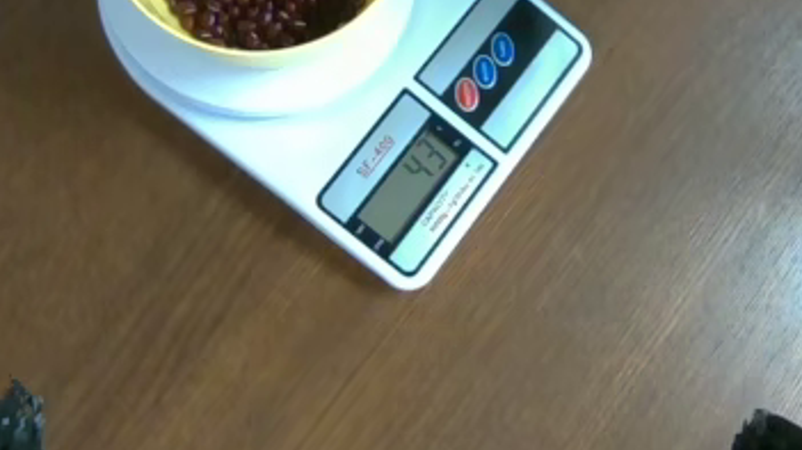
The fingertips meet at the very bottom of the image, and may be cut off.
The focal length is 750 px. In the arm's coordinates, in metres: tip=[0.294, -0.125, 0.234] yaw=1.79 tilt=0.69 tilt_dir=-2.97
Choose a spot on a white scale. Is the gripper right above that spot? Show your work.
White scale: pixel (385, 147)
Spot straight below the gripper: (371, 388)
Error right in the picture ≈ 0.003 m
Error up in the picture ≈ 0.106 m
Picture right, in the arm's axes = (cos(yaw), sin(yaw)) = (cos(1.79), sin(1.79)) = (-0.217, 0.976)
Picture up, in the arm's axes = (-sin(yaw), cos(yaw)) = (-0.976, -0.217)
Move = error right * picture right + error up * picture up = 0.003 * (-0.217, 0.976) + 0.106 * (-0.976, -0.217) = (-0.104, -0.020) m
Target = tip + move = (0.294, -0.125) + (-0.104, -0.020) = (0.190, -0.145) m
Length of the move = sqrt((-0.104)^2 + (-0.020)^2) = 0.106 m
Lined up (within 0.02 m)? 0.106 >= 0.02, so no
